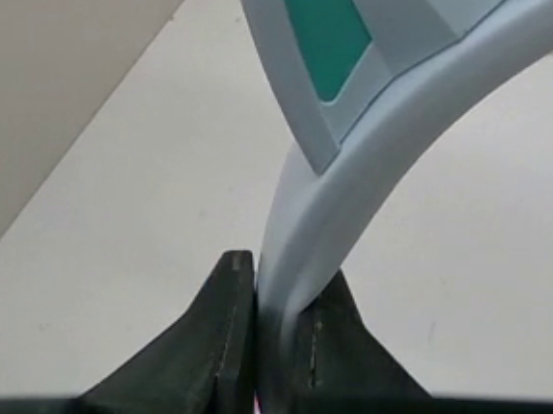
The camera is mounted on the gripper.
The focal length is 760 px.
Pixel [128, 4] lies at roughly seventy-three centimetres from the camera.
Pixel [103, 278] appears at a camera distance of sixty-two centimetres.
Pixel [430, 166] lies at roughly sixty-four centimetres from the camera.
The z-distance from the camera to pixel [293, 20] is nine centimetres.
The camera is separated from pixel [218, 193] by sixty-six centimetres.
Seen from the camera, pixel [45, 126] lies at a depth of sixty-seven centimetres.
